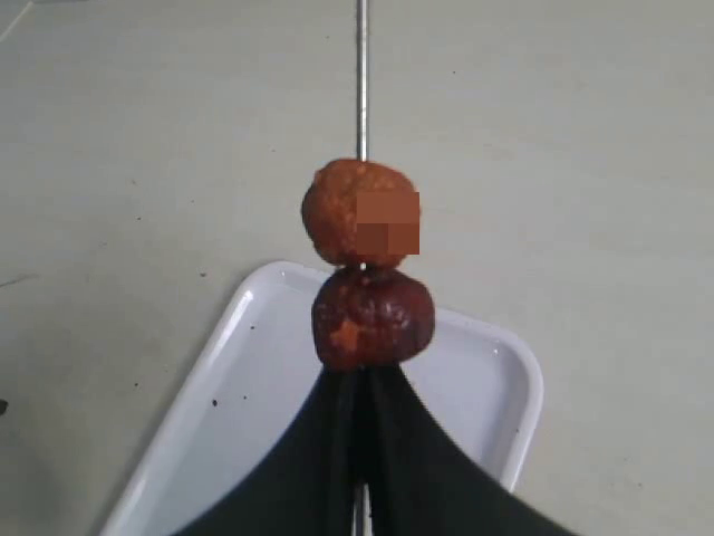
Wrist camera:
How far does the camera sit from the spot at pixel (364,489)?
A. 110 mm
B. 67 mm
A.

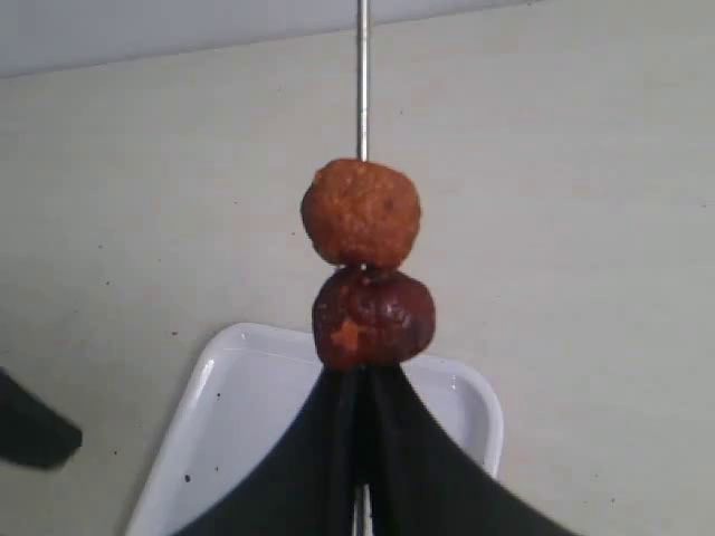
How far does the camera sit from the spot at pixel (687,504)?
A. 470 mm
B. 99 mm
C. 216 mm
C.

